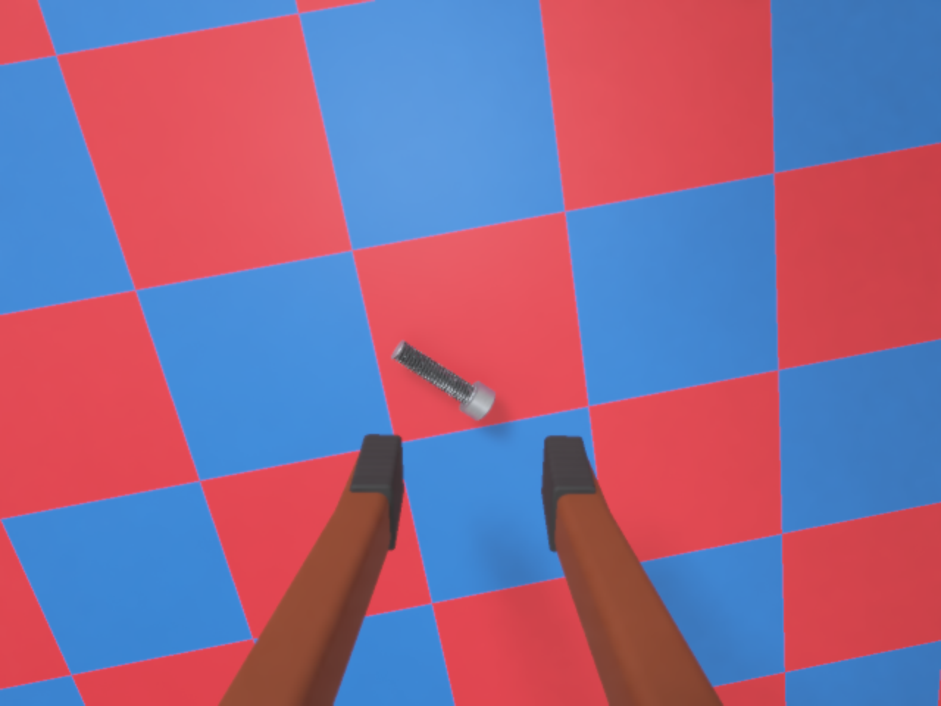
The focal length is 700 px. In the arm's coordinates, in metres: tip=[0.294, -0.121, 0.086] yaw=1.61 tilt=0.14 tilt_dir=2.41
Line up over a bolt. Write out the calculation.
Bolt: at (447, 381)
Spot straight below the gripper: (458, 393)
Offset right in the image ≈ -0.004 m
Offset up in the image ≈ 0.006 m
Image right, in the arm's axes = (cos(yaw), sin(yaw)) = (cos(1.61), sin(1.61)) = (-0.039, 0.999)
Image up, in the arm's axes = (-sin(yaw), cos(yaw)) = (-0.999, -0.039)
Move = offset right × image right + offset up × image up = -0.004 × (-0.039, 0.999) + 0.006 × (-0.999, -0.039) = (-0.006, -0.004) m
Target = tip + move = (0.294, -0.121) + (-0.006, -0.004) = (0.288, -0.125) m
Length of the move = √((-0.006)² + (-0.004)²) = 0.007 m
Lined up already (within 0.02 m)? 0.007 < 0.02, so yes
